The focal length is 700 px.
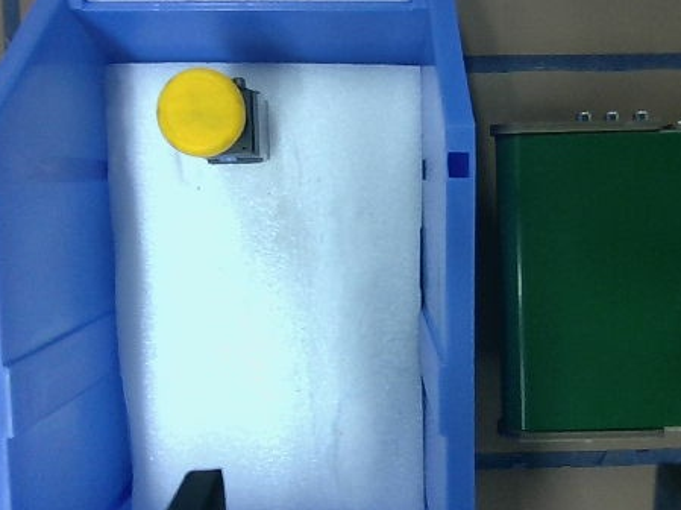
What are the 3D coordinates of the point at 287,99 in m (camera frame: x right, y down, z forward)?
(-0.028, -0.083, 0.377)

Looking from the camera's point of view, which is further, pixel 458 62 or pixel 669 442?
pixel 669 442

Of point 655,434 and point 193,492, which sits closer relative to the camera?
point 193,492

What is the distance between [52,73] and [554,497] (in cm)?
36.2

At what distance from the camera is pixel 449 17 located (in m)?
0.32

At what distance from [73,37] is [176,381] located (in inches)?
7.31

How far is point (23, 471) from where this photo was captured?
1.005 feet

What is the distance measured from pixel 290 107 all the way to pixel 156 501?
229 mm

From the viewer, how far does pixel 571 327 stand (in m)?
0.34

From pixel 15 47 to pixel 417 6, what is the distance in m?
0.18

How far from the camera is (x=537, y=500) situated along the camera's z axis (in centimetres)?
42.6

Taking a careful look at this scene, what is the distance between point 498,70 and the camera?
40.0cm

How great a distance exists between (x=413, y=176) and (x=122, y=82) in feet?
0.54

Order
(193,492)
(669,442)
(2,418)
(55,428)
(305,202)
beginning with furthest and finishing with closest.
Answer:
1. (669,442)
2. (305,202)
3. (55,428)
4. (2,418)
5. (193,492)

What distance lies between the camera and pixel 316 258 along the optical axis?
0.38 meters

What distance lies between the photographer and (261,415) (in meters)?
0.39

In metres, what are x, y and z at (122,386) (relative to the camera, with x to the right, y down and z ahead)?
(-0.121, 0.073, 0.401)

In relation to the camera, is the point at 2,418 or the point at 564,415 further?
the point at 564,415

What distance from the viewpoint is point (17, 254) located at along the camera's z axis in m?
0.30

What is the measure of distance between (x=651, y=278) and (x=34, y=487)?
0.30 meters

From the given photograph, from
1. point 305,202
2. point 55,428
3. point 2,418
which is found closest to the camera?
point 2,418

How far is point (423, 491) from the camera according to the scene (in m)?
0.39

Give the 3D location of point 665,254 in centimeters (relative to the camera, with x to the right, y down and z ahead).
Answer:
(15.9, 0.0, 33.6)
